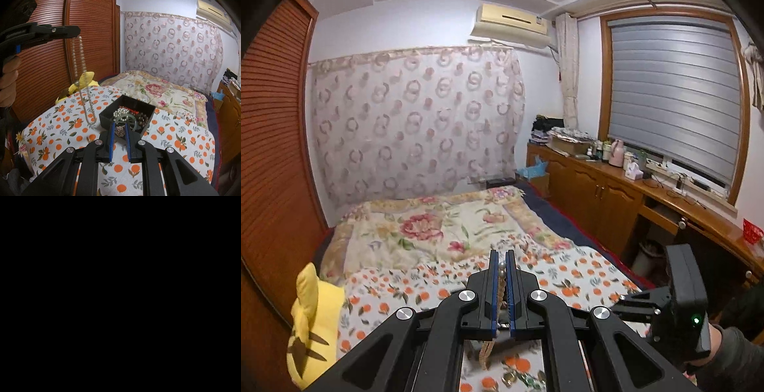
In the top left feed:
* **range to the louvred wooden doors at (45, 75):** 59.8 cm.
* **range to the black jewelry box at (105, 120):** 25.1 cm.
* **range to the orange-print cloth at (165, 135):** 25.2 cm.
